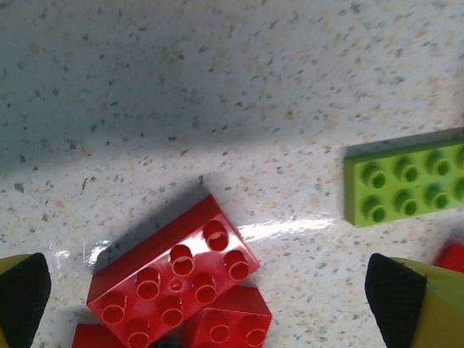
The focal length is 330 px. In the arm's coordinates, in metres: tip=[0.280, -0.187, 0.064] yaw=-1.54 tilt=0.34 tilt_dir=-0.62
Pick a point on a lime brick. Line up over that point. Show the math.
Lime brick: pixel (413, 185)
Going straight down, the gripper lands at: (185, 212)
Offset right in the picture ~ 0.105 m
Offset up in the picture ~ 0.006 m
Picture right, in the arm's axes = (cos(yaw), sin(yaw)) = (cos(-1.54), sin(-1.54)) = (0.031, -1.000)
Picture up, in the arm's axes = (-sin(yaw), cos(yaw)) = (1.000, 0.031)
Move = offset right * picture right + offset up * picture up = 0.105 * (0.031, -1.000) + 0.006 * (1.000, 0.031) = (0.009, -0.105) m
New position = tip + move = (0.280, -0.187) + (0.009, -0.105) = (0.289, -0.292) m
Distance to move = sqrt(0.009**2 + (-0.105)**2) = 0.105 m
Lined up before the move (within 0.02 m)? 0.105 >= 0.02, so no
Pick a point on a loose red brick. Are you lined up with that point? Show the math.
Loose red brick: pixel (173, 284)
Going straight down, the gripper lands at: (185, 212)
Offset right in the picture ~ -0.006 m
Offset up in the picture ~ -0.026 m
Picture right, in the arm's axes = (cos(yaw), sin(yaw)) = (cos(-1.54), sin(-1.54)) = (0.031, -1.000)
Picture up, in the arm's axes = (-sin(yaw), cos(yaw)) = (1.000, 0.031)
Move = offset right * picture right + offset up * picture up = -0.006 * (0.031, -1.000) + (-0.026) * (1.000, 0.031) = (-0.026, 0.005) m
New position = tip + move = (0.280, -0.187) + (-0.026, 0.005) = (0.254, -0.182) m
Distance to move = sqrt((-0.026)**2 + 0.005**2) = 0.026 m
Lined up (within 0.02 m)? 0.026 >= 0.02, so no
